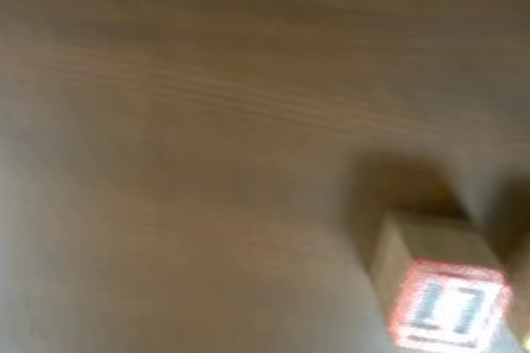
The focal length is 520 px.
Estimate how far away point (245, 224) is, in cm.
18.3
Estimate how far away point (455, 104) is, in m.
0.159
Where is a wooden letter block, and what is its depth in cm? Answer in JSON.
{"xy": [436, 269], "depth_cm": 15.5}
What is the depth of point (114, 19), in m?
0.153
